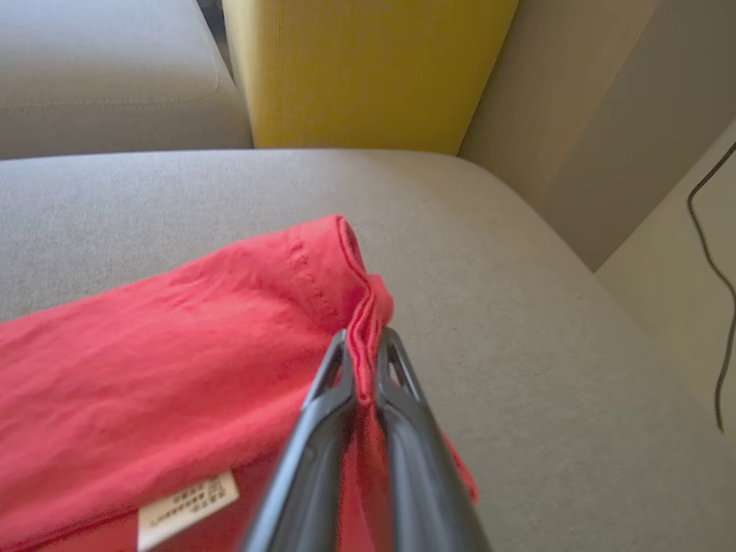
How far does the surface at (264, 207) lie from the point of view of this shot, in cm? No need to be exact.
31 cm
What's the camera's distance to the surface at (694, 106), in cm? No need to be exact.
42 cm
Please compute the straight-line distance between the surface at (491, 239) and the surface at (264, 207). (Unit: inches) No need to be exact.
8 in
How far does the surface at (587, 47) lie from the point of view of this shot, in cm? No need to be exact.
39 cm
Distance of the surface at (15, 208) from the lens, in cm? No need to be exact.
27 cm
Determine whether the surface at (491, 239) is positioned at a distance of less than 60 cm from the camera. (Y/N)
Y
